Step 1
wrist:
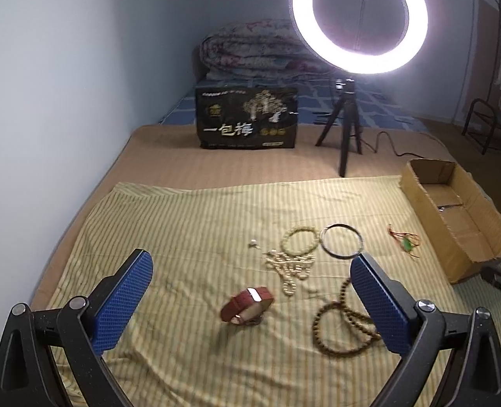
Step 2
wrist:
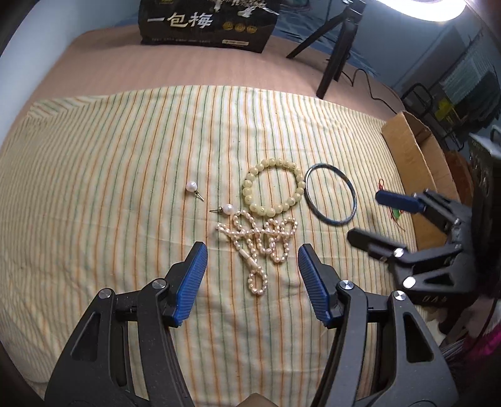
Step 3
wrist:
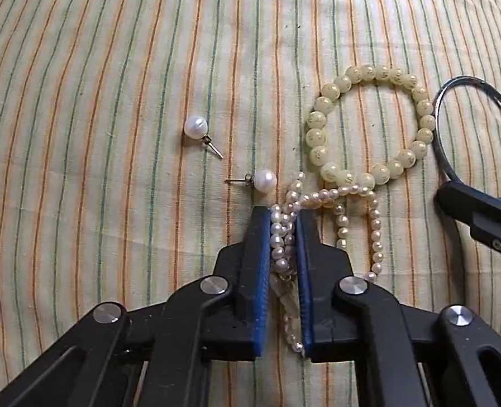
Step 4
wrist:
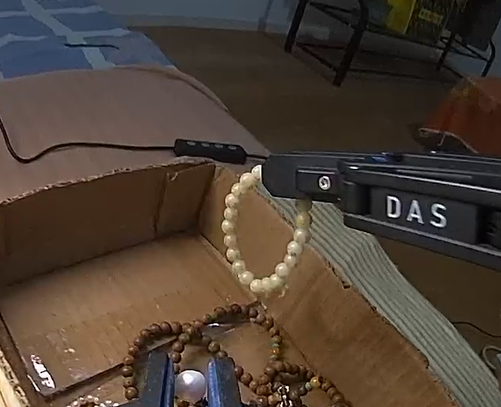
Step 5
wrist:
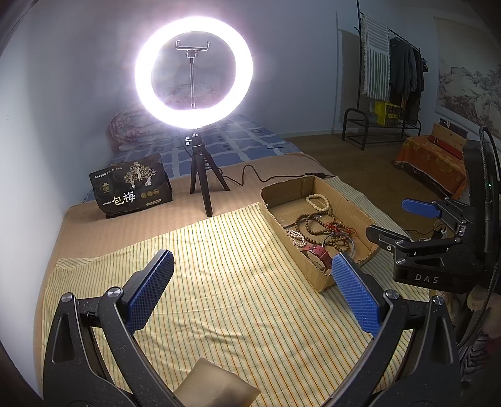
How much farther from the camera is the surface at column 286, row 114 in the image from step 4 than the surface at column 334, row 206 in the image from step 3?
51.2 inches
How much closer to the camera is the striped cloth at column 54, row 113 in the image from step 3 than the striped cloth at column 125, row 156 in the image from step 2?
1.0 inches
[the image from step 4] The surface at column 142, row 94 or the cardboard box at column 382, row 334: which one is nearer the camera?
The cardboard box at column 382, row 334
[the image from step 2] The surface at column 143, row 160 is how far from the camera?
5.9 inches
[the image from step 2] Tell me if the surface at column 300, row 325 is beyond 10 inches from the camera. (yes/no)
No
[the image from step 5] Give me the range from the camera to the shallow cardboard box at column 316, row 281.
11.0 inches
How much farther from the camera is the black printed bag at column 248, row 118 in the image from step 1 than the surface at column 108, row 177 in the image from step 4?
10.2 inches
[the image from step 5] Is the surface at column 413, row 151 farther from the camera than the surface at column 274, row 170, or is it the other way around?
The surface at column 413, row 151
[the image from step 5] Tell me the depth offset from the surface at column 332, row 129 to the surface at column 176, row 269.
-68.2 inches
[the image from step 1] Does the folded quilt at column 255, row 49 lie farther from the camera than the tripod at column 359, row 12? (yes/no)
Yes
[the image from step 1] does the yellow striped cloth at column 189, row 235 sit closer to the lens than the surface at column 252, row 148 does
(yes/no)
Yes
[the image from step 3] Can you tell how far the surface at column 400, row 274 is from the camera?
5.0 inches
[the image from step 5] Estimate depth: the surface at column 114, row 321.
1.7 inches
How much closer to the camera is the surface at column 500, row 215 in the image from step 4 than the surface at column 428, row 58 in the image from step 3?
1.7 inches
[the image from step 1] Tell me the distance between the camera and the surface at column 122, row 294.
3.1 inches
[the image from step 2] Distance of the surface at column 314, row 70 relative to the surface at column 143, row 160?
14.1 inches
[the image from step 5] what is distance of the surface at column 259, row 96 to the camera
64.0 inches
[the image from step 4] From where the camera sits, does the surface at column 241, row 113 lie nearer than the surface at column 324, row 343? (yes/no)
No
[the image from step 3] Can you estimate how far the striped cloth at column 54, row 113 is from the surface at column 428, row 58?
7.0 inches
